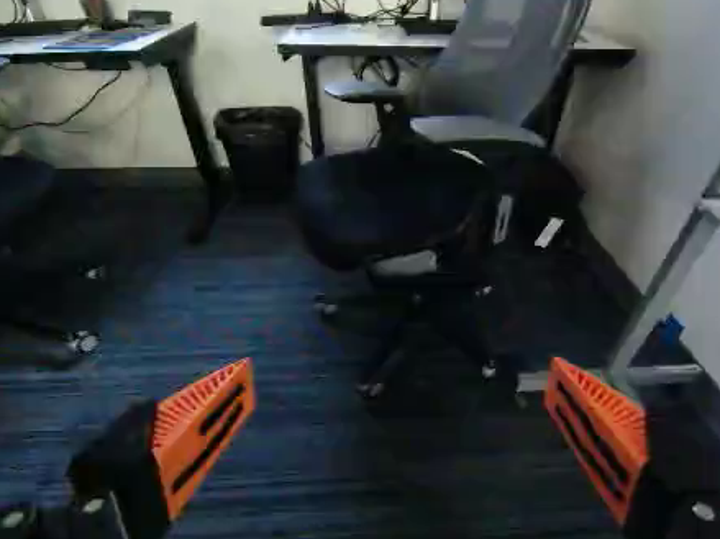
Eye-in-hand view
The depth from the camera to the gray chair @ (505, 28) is eighty-six centimetres.
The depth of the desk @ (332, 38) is one hundred forty centimetres.
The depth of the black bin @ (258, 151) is one hundred eighty-nine centimetres.
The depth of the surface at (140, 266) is one hundred sixty-nine centimetres.
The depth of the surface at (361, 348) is one hundred thirty-one centimetres.
